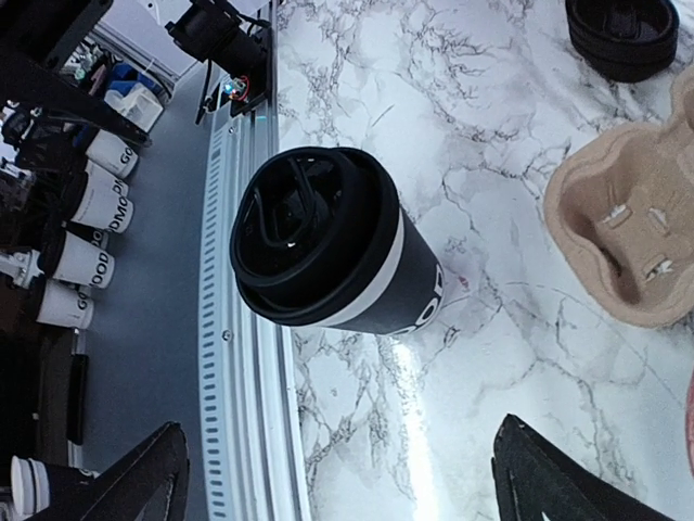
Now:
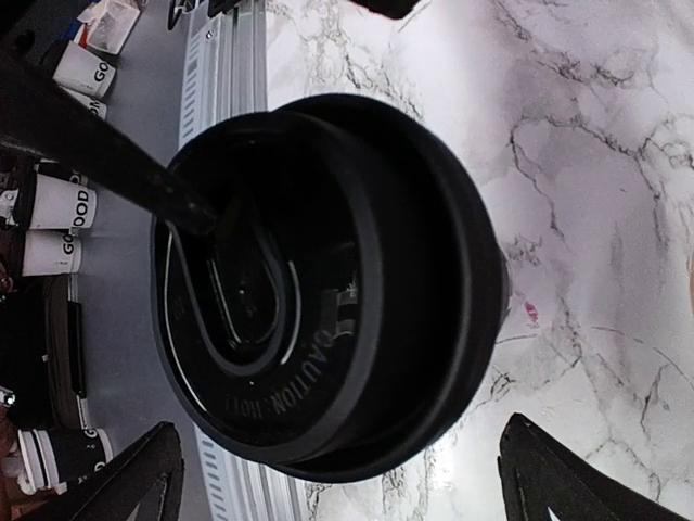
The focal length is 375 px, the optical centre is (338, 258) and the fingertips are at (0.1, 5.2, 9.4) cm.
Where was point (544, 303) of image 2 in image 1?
[472, 275]
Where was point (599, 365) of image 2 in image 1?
[515, 307]
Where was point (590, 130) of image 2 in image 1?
[491, 169]
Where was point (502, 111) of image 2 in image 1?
[437, 167]
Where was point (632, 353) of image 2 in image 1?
[537, 294]
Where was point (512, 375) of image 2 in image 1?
[457, 326]
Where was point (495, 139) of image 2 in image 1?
[433, 184]
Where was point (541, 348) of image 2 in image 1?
[474, 304]
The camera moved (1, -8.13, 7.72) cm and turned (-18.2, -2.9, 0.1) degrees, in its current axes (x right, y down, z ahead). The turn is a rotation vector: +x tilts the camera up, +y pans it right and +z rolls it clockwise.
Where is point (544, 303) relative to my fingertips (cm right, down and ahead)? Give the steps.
Match in image 1: (472, 275)
Lens distortion: large, but it has little effect on this depth
Without the rotation = (472, 275) rotated by (18.2, 2.9, -0.1) degrees = (499, 152)
Shift in y = 152 − 303 = -151 px
Pixels from centre = 152 − 258 = -106 px
Depth = (focal length × move down − pixels from centre × move ahead) / shift = (375 × (-8.13) − (-106) × 7.72) / (-151) = (-3048.75 − (-818.32)) / (-151) = -2230.43 / (-151) = 14.8 cm
Right of the camera ≈ 9.2 cm
Down from the camera ≈ 2.0 cm
From the fingertips = (right, down, depth) − fingertips = (9.2, 2.0, 14.8) − (0.1, 5.2, 9.4) = (9.1, -3.2, 5.4) cm
Between the fingers? no
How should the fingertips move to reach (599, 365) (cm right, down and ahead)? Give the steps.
Match in image 1: (515, 307)
Lens distortion: too large to triangulate
Estimated depth ≈ 12.6 cm
Right of the camera ≈ 10.9 cm
Down from the camera ≈ 4.5 cm
From the fingertips = (right, down, depth) − fingertips = (10.9, 4.5, 12.6) − (0.1, 5.2, 9.4) = (10.8, -0.7, 3.2) cm
Between the fingers? no
